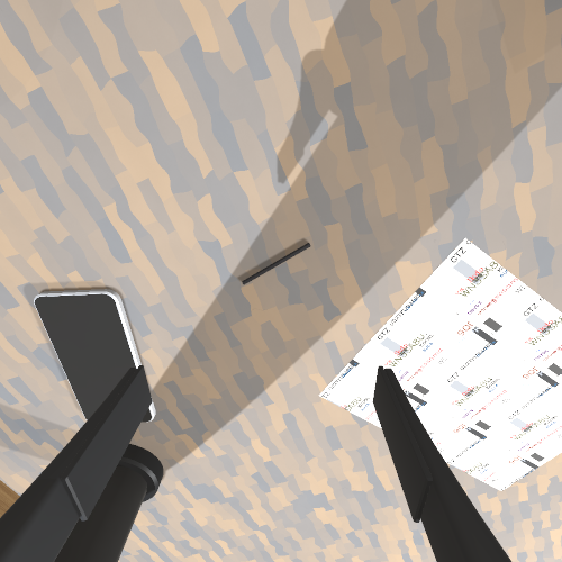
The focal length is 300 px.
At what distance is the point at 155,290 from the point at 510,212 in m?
0.311

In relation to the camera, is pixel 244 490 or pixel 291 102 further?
pixel 244 490

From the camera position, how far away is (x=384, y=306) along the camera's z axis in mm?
276

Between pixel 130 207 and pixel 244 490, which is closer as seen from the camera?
pixel 130 207

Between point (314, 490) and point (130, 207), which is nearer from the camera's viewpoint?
point (130, 207)

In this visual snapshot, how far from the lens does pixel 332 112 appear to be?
21.6cm

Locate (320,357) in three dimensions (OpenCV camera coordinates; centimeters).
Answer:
(4.1, 7.9, 30.0)

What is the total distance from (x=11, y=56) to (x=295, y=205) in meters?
0.216

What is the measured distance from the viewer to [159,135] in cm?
22.5

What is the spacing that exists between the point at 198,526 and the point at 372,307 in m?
0.412

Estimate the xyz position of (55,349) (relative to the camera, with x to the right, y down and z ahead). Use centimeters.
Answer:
(-21.9, 6.6, 29.3)

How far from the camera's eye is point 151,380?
1.038 ft

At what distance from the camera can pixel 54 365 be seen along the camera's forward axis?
1.022 feet

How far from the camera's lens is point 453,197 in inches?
9.31

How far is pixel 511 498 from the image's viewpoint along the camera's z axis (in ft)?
1.257

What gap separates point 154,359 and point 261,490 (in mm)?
236

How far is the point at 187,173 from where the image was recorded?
0.771 ft

